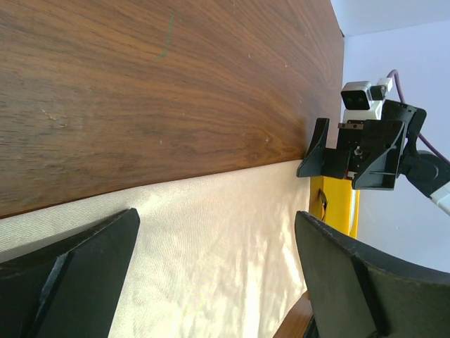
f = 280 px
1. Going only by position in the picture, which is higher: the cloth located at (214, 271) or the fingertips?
The fingertips.
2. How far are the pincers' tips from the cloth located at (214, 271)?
~10.7 centimetres.
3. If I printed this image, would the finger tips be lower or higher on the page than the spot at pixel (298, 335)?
Higher.
